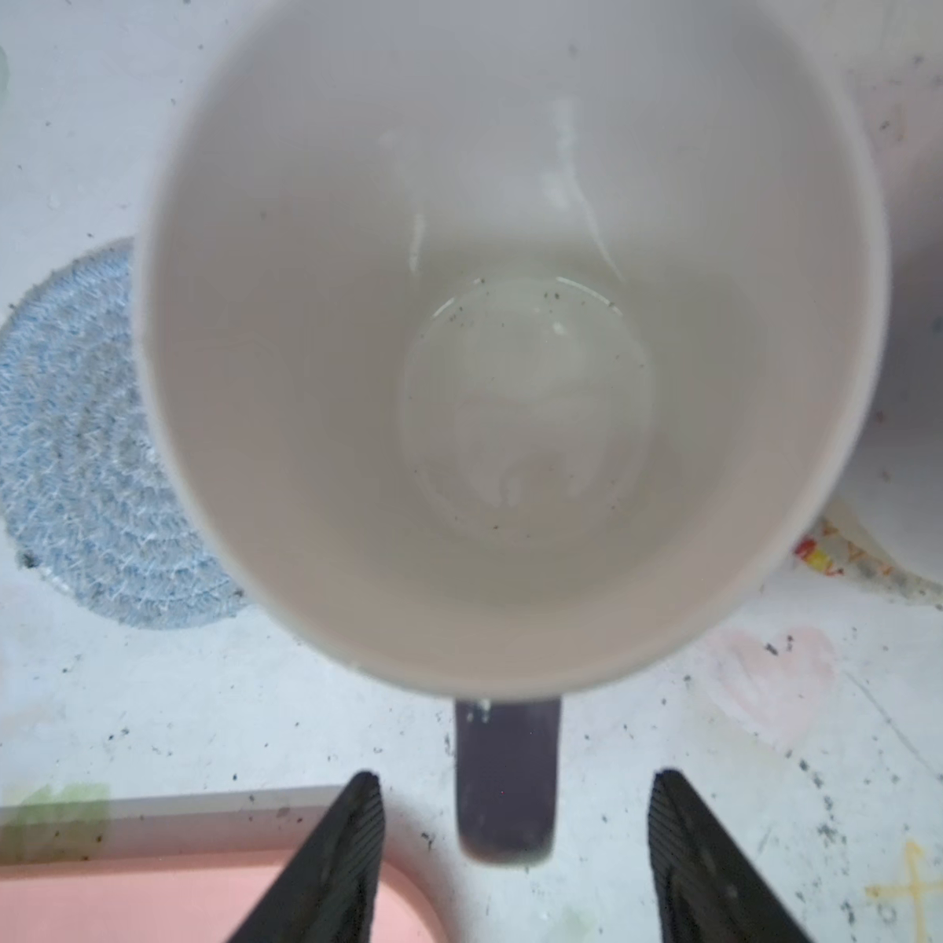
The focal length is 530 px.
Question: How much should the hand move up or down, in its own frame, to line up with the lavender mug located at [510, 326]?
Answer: Up by 6.3 cm

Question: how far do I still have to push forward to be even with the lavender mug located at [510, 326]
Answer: Approximately 7.8 cm

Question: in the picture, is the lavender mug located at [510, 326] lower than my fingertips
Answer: No

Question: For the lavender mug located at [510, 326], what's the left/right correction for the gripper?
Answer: Left by 0.3 cm

